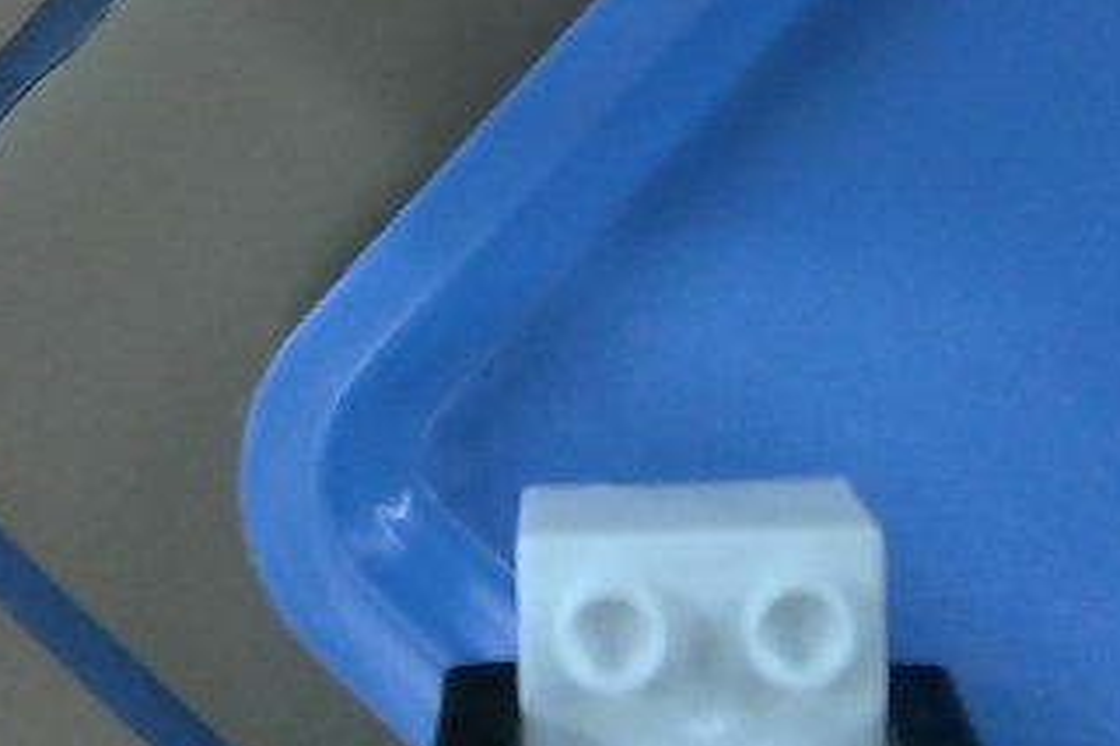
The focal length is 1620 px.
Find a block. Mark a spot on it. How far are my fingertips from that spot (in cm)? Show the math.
Where the fingertips would meet: pixel (712, 745), depth: about 16.0 cm
Block: pixel (705, 632), depth: about 14.3 cm
Forward = object depth - fingertip depth = 14.3 - 16.0 = -1.7 cm
Right of the fingertips: about -0.2 cm
Down from the fingertips: about -1.6 cm
Total distance = sqrt(forward^2 + right^2 + down^2) = sqrt((-1.7)^2 + (-0.2)^2 + (-1.6)^2) = 2.3 cm
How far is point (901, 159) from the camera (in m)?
0.265
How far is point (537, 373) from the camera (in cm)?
26.9
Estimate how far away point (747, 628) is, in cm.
14.2
